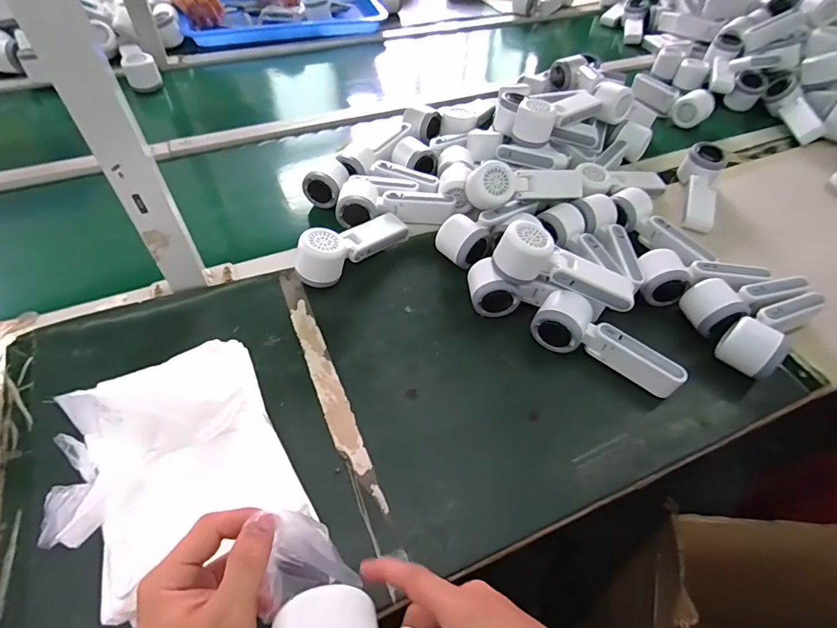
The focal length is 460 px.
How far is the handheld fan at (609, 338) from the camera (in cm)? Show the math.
Endpoints: (540, 306), (671, 393)
Physical span ≈ 18.1 cm
Span in pixels = √((671 − 540)² + (393 − 306)²) = 157 px
Depth = focal length × physical span ÷ span in pixels = 460 × 18.1 ÷ 157 = 53.0 cm
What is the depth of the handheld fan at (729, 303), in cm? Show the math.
Endpoints: (695, 329), (804, 278)
Physical span ≈ 14.9 cm
Span in pixels = √((804 − 695)² + (329 − 278)²) = 120 px
Depth = focal length × physical span ÷ span in pixels = 460 × 14.9 ÷ 120 = 57.1 cm
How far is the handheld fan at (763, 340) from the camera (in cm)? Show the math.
Endpoints: (813, 292), (749, 377)
Physical span ≈ 12.7 cm
Span in pixels = √((813 − 749)² + (377 − 292)²) = 106 px
Depth = focal length × physical span ÷ span in pixels = 460 × 12.7 ÷ 106 = 55.1 cm
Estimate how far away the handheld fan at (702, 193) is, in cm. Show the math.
Endpoints: (707, 142), (688, 230)
Physical span ≈ 13.9 cm
Span in pixels = √((707 − 688)² + (230 − 142)²) = 90 px
Depth = focal length × physical span ÷ span in pixels = 460 × 13.9 ÷ 90 = 71.0 cm
